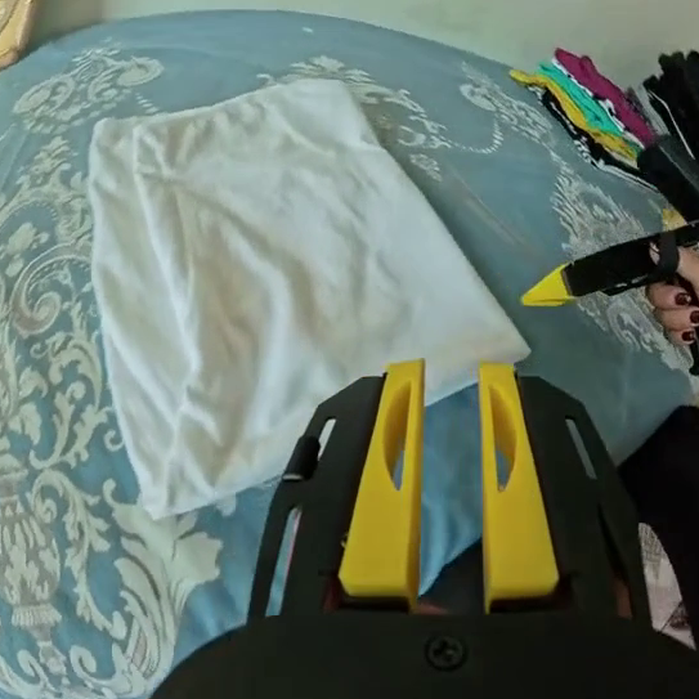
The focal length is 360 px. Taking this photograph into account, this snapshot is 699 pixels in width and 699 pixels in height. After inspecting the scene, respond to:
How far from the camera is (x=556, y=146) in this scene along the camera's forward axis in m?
0.548

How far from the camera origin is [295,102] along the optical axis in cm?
34.6

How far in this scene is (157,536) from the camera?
0.169 meters

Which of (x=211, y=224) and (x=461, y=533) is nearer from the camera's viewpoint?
(x=461, y=533)

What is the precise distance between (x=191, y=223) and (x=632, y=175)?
2.828ft

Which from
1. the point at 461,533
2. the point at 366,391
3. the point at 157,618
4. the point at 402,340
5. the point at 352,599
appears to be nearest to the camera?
the point at 352,599

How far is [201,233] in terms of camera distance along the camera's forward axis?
0.246m

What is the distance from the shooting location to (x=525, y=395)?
0.309 feet

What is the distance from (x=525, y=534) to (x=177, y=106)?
491 mm

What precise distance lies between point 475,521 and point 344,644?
17.7cm

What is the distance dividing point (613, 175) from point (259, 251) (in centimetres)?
74.7

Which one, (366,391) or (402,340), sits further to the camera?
(402,340)

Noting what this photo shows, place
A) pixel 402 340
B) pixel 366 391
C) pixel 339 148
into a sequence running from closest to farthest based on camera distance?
1. pixel 366 391
2. pixel 402 340
3. pixel 339 148

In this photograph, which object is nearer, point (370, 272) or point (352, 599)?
point (352, 599)

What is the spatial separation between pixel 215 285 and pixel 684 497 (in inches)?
18.49

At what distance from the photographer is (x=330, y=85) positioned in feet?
1.180

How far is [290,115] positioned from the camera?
1.124ft

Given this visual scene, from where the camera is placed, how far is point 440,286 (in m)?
0.288

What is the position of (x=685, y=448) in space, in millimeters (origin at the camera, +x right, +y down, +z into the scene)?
(352, 103, 261)

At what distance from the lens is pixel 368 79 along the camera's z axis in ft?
1.540

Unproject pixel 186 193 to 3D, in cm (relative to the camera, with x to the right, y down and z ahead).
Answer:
(-13.5, -12.3, 26.9)

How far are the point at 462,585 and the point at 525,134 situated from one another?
0.671m

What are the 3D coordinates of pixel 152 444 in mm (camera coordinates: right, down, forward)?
(-109, 48, 182)
